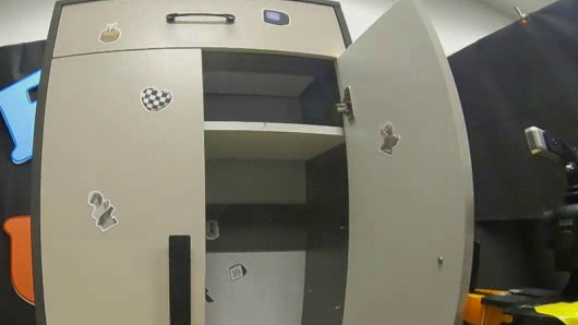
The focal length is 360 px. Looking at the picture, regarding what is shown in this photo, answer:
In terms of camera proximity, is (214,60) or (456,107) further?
(214,60)

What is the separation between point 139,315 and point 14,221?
2.076 feet

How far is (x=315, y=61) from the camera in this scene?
608 millimetres

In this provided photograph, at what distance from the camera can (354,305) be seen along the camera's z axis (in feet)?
1.596

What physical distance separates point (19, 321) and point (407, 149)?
106.0cm

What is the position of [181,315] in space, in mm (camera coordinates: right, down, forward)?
(-140, 237, 416)

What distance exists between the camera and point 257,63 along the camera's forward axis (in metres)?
0.618

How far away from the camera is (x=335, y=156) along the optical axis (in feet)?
2.142

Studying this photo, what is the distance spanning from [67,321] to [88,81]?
0.432 metres

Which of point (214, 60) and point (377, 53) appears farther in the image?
point (214, 60)

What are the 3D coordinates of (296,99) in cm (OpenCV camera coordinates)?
(2.4, -17.6, 86.4)

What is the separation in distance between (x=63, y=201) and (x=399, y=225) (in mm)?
456

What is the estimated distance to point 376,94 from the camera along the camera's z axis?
1.533 feet

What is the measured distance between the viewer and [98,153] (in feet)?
1.484

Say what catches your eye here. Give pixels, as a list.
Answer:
- stand [576,219]

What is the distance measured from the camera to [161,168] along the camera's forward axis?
0.475 meters

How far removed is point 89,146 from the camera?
45.0 centimetres
